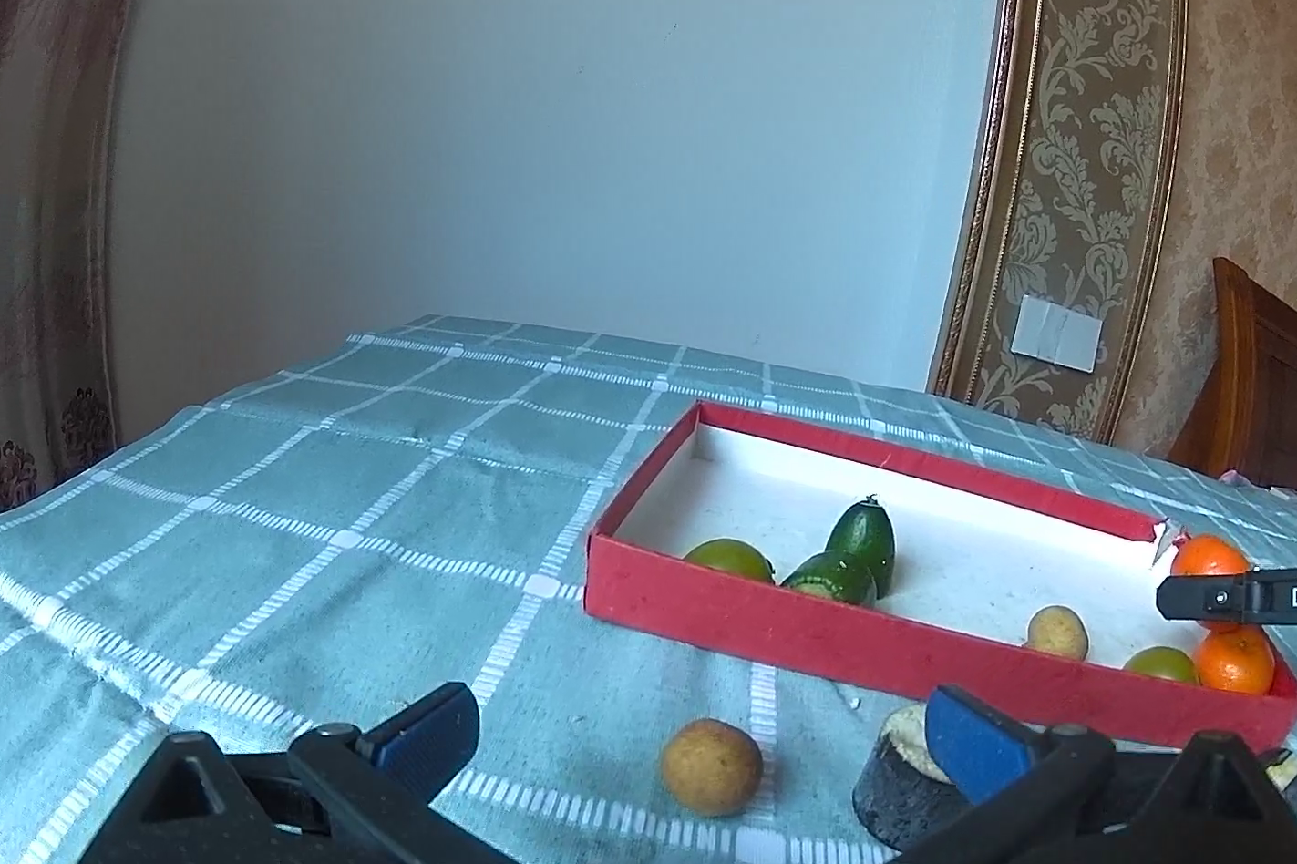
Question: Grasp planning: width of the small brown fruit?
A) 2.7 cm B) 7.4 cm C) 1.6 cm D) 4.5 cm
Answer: A) 2.7 cm

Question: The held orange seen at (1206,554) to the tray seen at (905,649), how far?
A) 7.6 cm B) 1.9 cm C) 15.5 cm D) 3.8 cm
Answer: C) 15.5 cm

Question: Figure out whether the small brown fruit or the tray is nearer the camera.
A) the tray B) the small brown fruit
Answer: B) the small brown fruit

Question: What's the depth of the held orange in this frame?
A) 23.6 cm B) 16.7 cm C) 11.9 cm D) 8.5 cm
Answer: A) 23.6 cm

